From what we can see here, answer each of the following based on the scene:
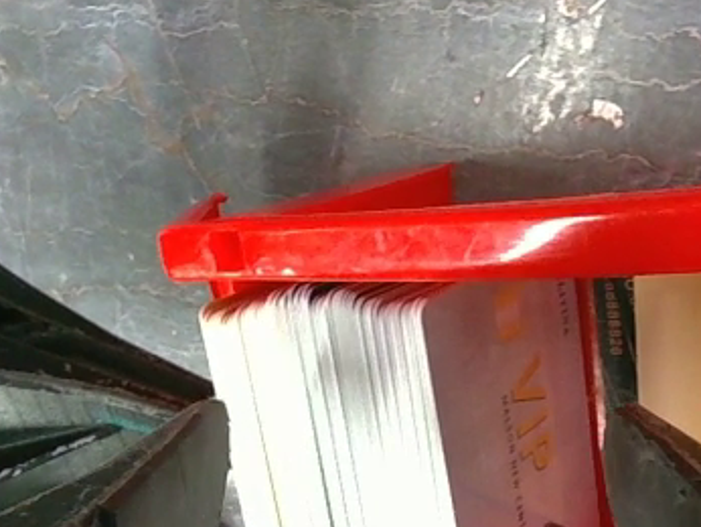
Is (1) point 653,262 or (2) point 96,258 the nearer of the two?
(1) point 653,262

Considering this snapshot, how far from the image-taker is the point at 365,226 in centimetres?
12.2

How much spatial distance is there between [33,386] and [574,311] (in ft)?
0.41

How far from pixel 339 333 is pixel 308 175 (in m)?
0.08

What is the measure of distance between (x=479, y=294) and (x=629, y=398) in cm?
5.6

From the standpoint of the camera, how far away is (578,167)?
0.593 feet

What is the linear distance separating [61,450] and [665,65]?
0.533 ft

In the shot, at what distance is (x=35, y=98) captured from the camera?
0.28m

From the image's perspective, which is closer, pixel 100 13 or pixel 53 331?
pixel 53 331

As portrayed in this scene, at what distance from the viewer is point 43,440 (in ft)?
0.63

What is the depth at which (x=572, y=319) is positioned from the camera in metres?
0.19

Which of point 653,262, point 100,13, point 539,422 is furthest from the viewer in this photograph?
point 100,13

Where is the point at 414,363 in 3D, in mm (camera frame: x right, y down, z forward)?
(12, 19, 151)

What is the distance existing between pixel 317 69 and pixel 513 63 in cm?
5.6

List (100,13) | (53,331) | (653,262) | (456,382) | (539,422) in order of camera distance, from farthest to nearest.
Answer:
1. (100,13)
2. (53,331)
3. (539,422)
4. (456,382)
5. (653,262)

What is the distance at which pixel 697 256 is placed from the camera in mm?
97

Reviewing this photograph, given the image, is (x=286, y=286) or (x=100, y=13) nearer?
(x=286, y=286)

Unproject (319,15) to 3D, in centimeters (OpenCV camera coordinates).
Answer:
(-0.7, -6.3, 21.1)

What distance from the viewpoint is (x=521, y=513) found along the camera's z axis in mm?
167

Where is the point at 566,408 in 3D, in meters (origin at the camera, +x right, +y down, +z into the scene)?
(0.051, 0.034, 0.182)

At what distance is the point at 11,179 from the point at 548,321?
0.701 ft

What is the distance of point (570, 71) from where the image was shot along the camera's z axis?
0.581ft

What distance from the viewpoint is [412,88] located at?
0.658 feet
